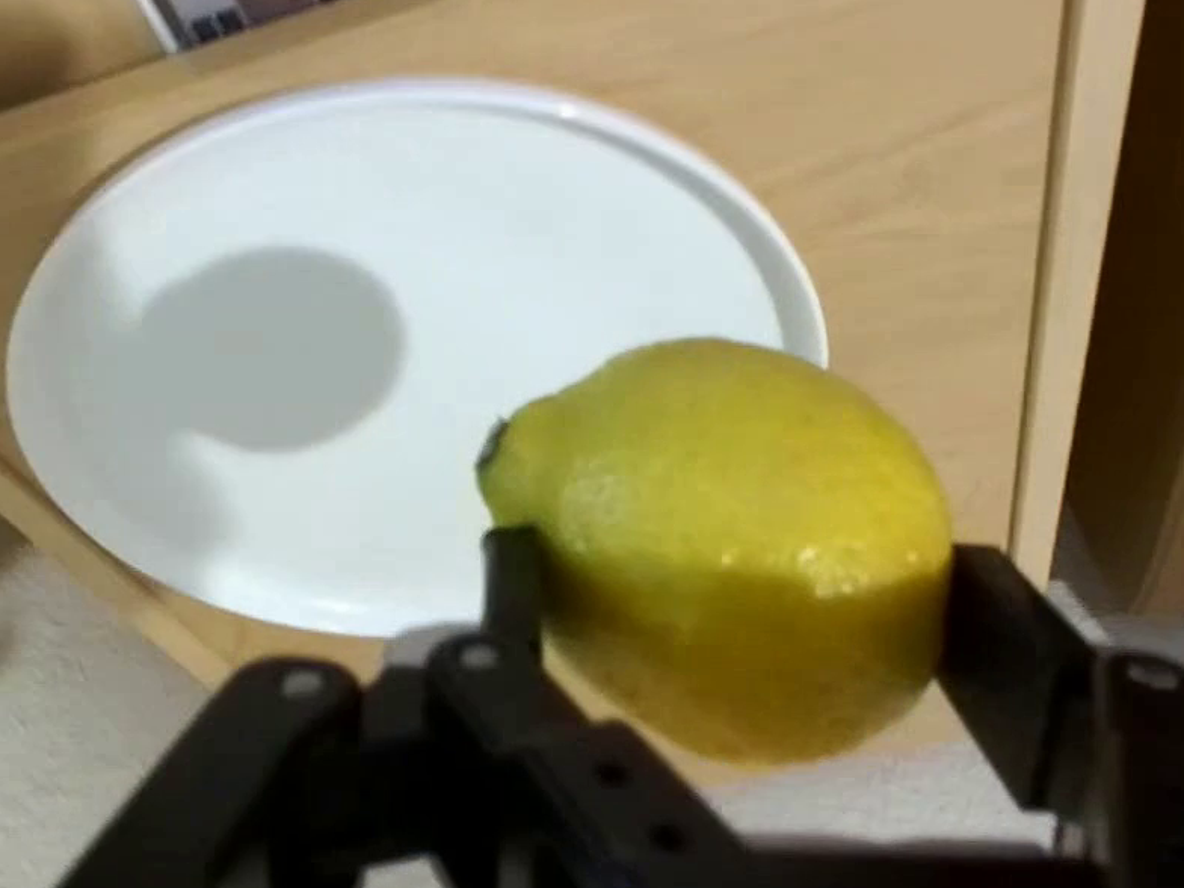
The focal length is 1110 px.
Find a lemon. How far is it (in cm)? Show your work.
Location: (716, 481)
Edge pixels: (644, 347), (833, 751)
Size in pixels = √((833 - 644)² + (751 - 347)²) = 446 px
True size ≈ 6.4 cm
Depth = focal length · true size / size in pixels = 1110 · 6.4 / 446 = 15.9 cm
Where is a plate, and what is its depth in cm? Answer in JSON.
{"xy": [375, 257], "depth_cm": 32.1}
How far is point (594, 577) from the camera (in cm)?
15.3
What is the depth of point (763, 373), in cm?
15.9
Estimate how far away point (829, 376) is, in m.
0.164
